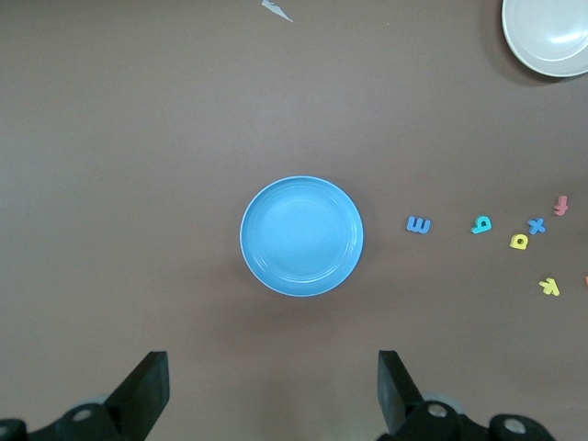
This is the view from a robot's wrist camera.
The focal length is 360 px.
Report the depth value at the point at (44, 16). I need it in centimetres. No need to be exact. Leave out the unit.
54
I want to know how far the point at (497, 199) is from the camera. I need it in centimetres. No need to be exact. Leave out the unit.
58
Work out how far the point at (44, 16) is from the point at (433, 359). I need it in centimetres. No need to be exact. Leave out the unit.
84
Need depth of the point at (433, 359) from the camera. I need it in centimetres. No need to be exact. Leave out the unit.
63
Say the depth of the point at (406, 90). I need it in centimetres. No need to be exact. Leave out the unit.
56
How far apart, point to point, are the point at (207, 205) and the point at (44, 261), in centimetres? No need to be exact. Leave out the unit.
30
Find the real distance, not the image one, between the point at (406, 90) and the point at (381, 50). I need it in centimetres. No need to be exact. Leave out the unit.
7
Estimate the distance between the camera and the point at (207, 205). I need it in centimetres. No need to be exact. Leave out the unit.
58
